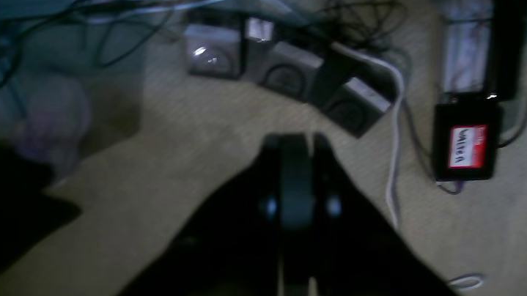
Is the red label narrow enough to be grasped by fingers that can open only to 3 centimetres? Write 1 for yes and 0 for no.
0
Would the red label have to shift to the right or to the left to be centred horizontally in the shot?
Left
